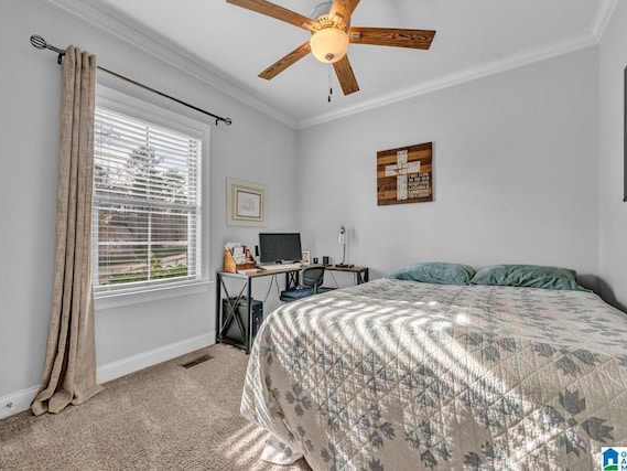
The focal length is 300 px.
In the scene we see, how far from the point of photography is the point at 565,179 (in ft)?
8.59

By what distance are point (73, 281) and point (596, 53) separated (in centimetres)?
443

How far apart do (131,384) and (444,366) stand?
7.45 ft

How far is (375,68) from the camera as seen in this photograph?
117 inches

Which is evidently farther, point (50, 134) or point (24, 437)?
point (50, 134)

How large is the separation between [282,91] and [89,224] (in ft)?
7.89

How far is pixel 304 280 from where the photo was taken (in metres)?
3.31

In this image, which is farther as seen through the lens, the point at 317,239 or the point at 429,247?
the point at 317,239

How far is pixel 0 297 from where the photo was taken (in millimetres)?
1813

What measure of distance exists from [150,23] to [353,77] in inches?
65.4

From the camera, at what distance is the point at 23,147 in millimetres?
1902

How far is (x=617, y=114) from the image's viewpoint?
2.08 m

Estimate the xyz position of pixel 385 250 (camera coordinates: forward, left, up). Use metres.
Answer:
(3.55, -0.85, -0.18)

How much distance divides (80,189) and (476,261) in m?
3.41

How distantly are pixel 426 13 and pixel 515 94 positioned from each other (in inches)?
49.5

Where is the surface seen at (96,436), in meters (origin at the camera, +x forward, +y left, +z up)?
(1.66, 1.21, -1.12)

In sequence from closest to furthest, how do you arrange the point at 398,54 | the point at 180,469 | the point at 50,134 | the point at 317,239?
the point at 180,469
the point at 50,134
the point at 398,54
the point at 317,239

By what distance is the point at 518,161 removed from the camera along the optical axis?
2.81 meters

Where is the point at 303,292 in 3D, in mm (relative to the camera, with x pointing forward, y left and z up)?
(3333, 110, -637)

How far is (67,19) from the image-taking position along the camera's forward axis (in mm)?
2113

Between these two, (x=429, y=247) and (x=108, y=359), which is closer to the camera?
(x=108, y=359)

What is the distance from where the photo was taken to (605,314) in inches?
60.8

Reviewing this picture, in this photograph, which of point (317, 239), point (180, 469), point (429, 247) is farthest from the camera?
point (317, 239)
